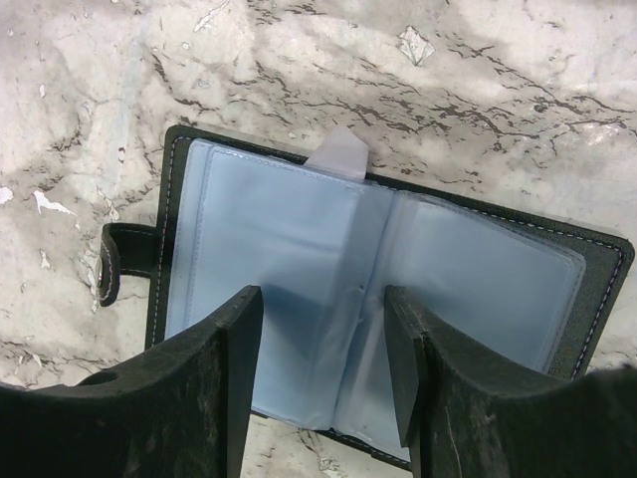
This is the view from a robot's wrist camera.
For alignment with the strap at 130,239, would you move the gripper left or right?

For alignment with the strap at 130,239, the direction of travel is left.

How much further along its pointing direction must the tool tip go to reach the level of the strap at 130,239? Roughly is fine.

Depth-wise, along the approach, the strap at 130,239 lies in front of the fingers by 2cm.

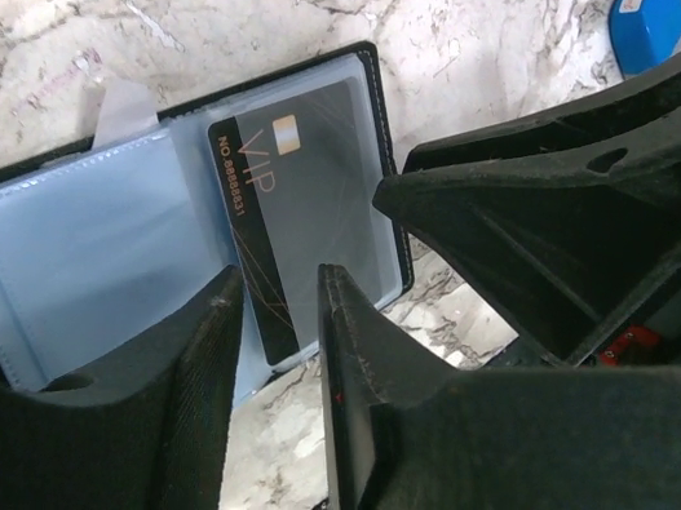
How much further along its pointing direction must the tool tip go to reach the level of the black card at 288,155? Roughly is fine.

Depth-wise, along the approach, the black card at 288,155 lies in front of the fingers by 4cm.

